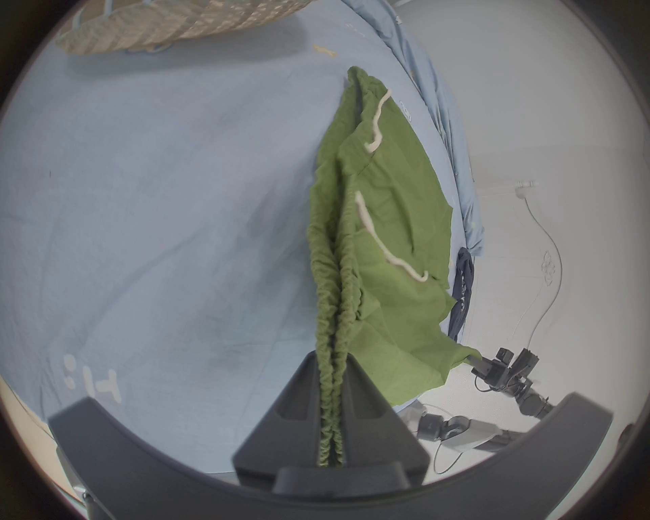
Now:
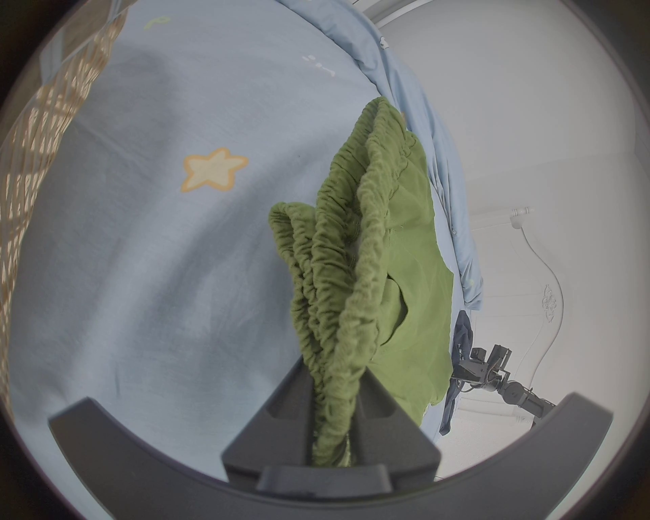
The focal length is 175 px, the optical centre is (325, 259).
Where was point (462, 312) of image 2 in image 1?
[463, 248]
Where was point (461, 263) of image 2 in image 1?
[463, 204]
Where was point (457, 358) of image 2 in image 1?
[460, 280]
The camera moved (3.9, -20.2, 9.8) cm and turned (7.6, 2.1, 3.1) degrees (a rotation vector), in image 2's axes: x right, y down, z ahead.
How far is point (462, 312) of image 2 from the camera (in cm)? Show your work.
In image 1: (463, 248)
Lens distortion: too large to triangulate
Depth ~ 56.2 cm
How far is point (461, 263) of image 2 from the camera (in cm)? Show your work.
In image 1: (463, 204)
Lens distortion: too large to triangulate
Depth ~ 58.5 cm
